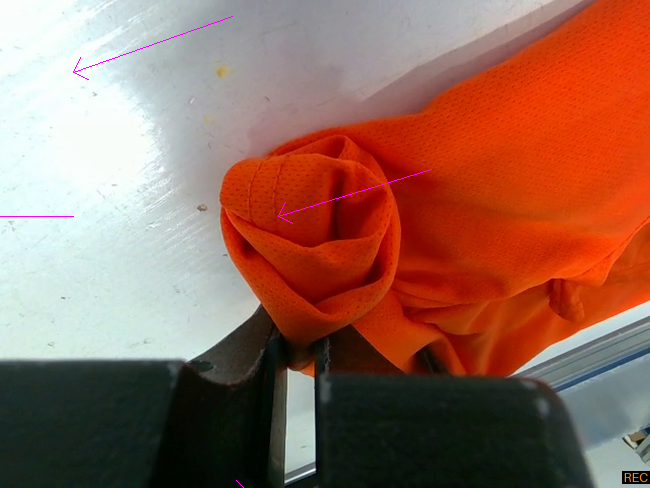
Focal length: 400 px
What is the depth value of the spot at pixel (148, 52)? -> ~91 mm.
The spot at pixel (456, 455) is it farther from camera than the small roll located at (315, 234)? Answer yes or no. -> No.
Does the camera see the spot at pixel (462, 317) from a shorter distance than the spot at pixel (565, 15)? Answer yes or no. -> No.
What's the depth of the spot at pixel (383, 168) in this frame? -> ~120 mm.
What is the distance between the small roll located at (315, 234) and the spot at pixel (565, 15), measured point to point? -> ~92 mm.
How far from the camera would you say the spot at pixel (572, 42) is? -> ~109 mm.
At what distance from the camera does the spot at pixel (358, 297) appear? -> ~109 mm.
